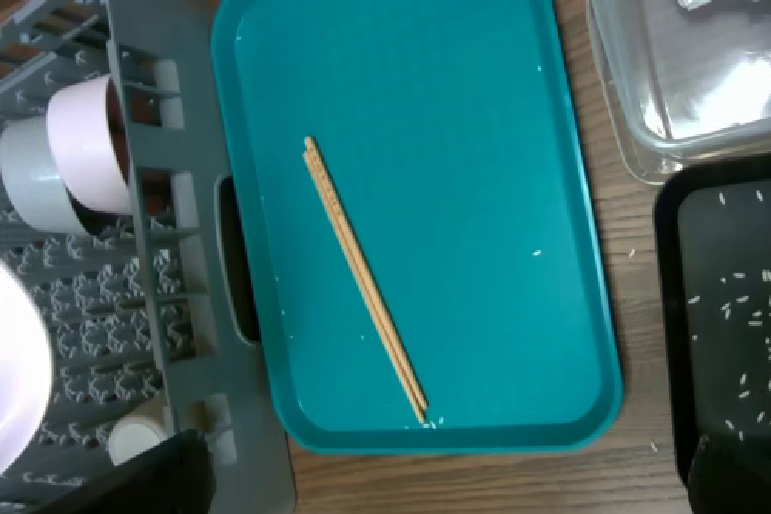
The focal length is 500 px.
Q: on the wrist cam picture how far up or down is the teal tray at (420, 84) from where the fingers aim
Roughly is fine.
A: Up: 2 inches.
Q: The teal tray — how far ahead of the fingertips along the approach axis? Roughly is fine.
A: 13 inches.
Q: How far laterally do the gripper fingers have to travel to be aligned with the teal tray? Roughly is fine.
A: Left: 1 inch.
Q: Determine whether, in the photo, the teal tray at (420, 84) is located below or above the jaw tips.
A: The teal tray at (420, 84) appears above the jaw tips in the photo.
